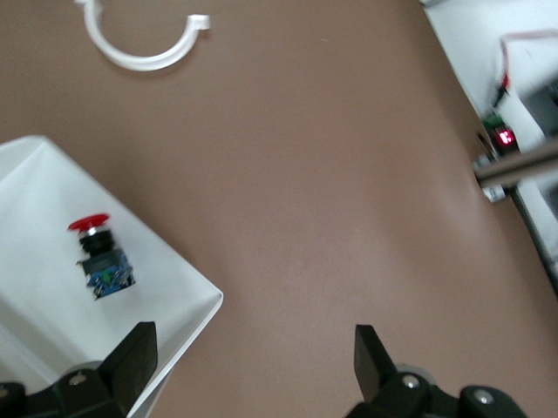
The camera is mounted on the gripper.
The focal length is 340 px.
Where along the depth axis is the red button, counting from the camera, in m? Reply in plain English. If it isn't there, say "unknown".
Roughly 0.329 metres.
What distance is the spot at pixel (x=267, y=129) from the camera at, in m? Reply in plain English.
About 0.536 metres from the camera.
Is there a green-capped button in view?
no
